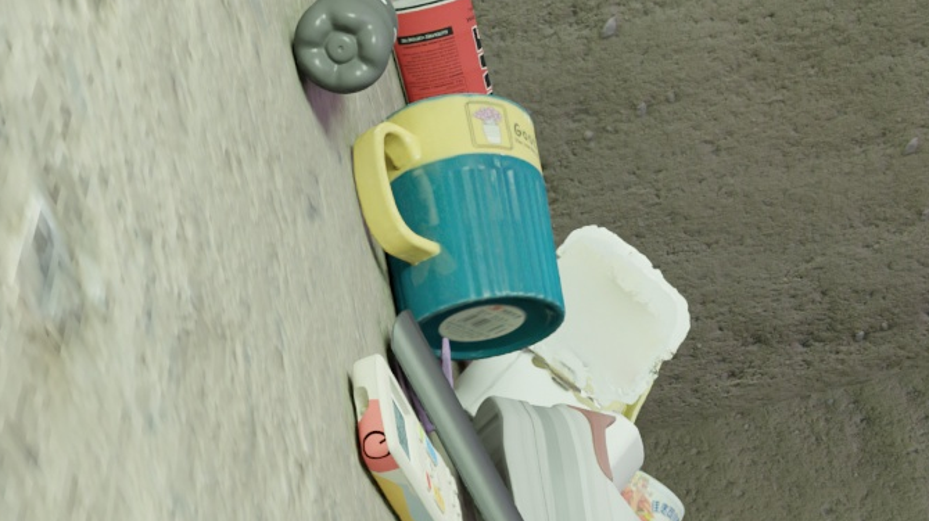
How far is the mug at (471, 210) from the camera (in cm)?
60.4
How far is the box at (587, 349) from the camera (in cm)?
71.8
